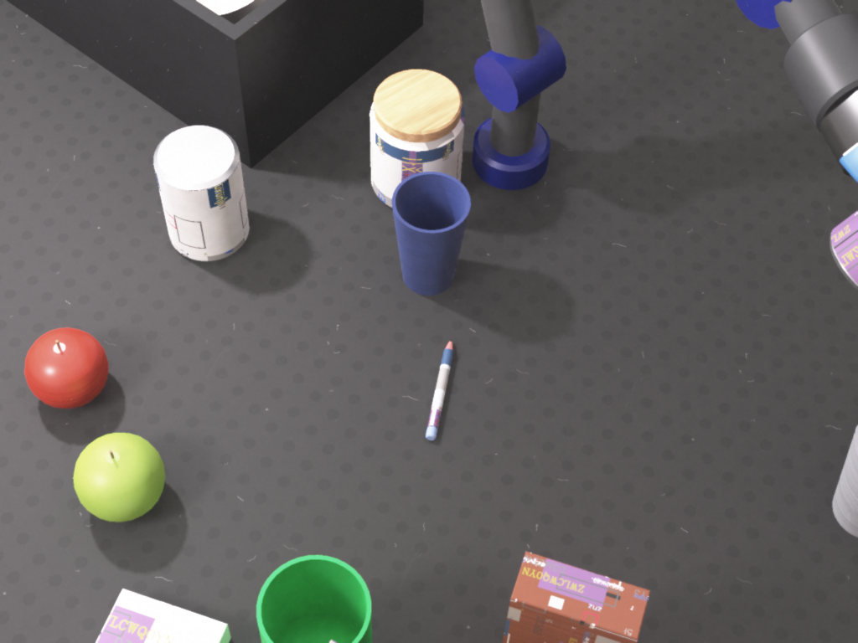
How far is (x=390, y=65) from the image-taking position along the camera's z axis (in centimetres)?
140.1

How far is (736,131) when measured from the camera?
4.466 ft

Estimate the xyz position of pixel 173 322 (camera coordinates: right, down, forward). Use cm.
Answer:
(-22.7, 0.1, 121.7)

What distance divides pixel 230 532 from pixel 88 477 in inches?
4.84

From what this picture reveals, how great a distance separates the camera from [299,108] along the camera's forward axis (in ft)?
4.358

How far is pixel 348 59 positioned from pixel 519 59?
226mm

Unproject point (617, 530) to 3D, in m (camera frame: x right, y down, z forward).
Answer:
(0.154, 0.170, 1.113)

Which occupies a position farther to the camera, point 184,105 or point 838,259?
point 184,105

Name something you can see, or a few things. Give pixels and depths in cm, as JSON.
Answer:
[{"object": "pen", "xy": [440, 392], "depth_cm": 117.3}, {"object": "jar", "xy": [415, 129], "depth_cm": 120.0}]

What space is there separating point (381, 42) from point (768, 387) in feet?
1.709

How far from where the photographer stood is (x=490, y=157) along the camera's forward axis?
128.8cm

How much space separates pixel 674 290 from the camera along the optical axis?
1250mm

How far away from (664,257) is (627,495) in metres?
0.253

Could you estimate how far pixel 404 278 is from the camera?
124.0 centimetres

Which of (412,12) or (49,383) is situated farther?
(412,12)

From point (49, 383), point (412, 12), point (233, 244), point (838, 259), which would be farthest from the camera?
point (412, 12)

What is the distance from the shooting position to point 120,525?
110.5cm

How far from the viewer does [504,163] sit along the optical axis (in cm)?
128.5
